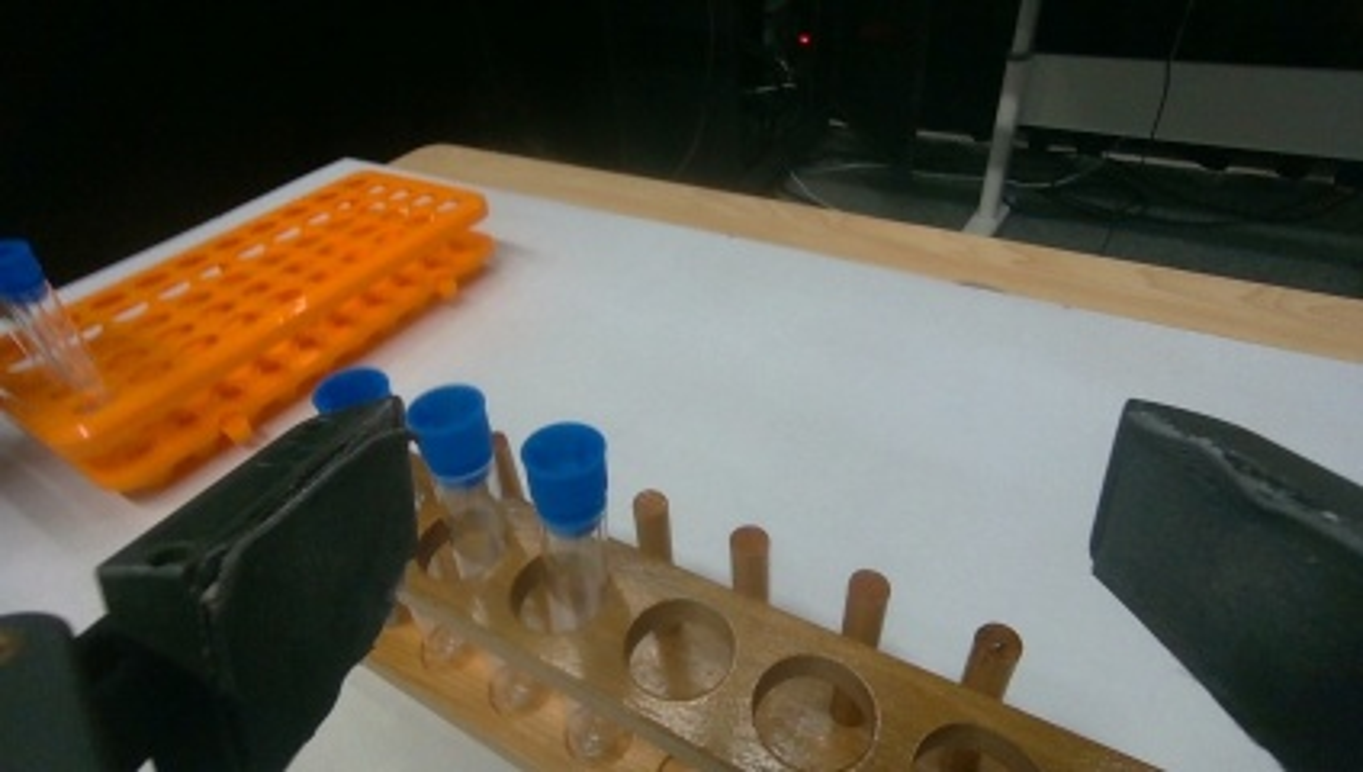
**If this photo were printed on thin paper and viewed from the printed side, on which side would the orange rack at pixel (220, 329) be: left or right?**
left

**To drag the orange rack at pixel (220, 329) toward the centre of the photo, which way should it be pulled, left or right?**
right

